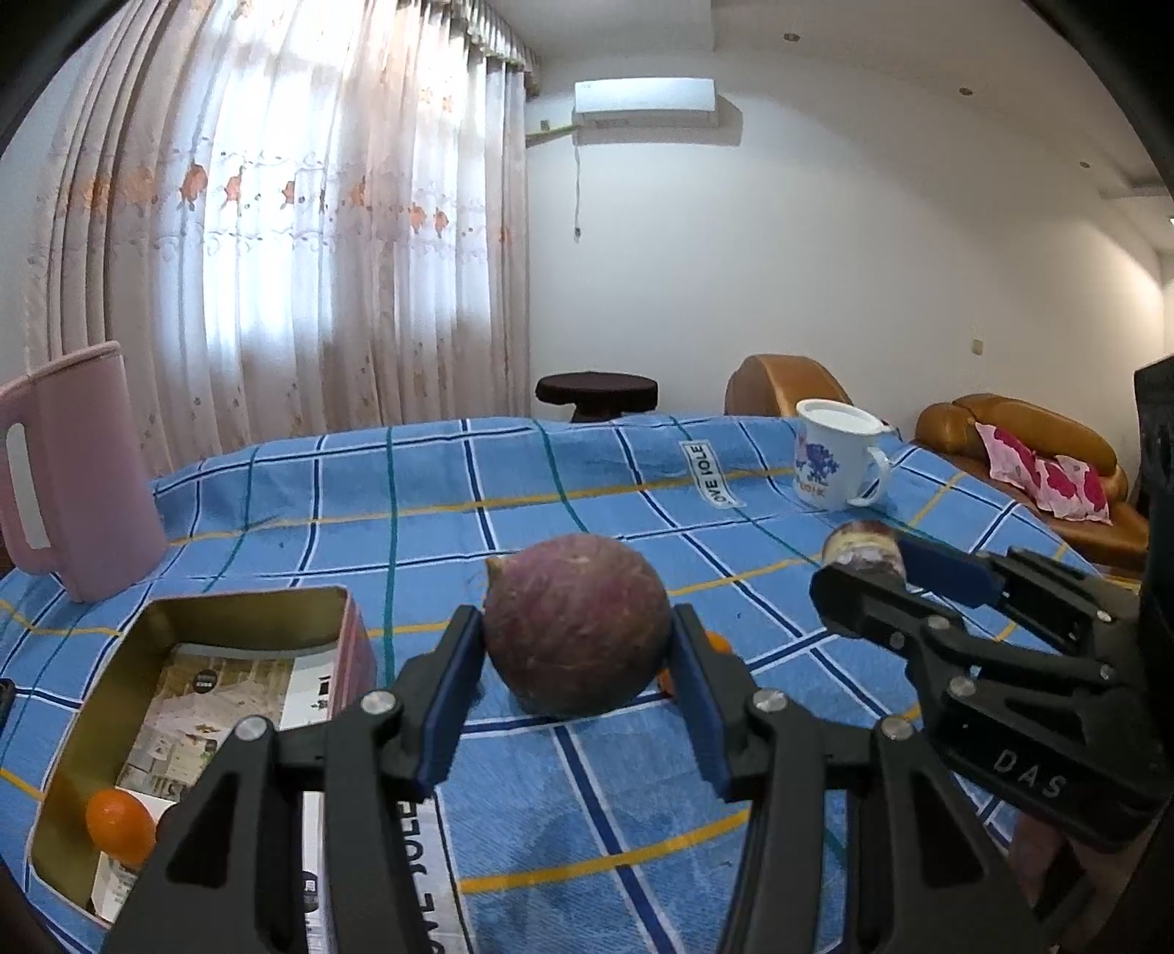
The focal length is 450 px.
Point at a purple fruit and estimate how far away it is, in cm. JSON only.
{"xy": [577, 610], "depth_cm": 9.6}
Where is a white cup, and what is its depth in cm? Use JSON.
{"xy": [837, 448], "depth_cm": 38.3}
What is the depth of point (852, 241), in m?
1.88
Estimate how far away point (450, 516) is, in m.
0.38
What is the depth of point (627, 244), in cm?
223.1
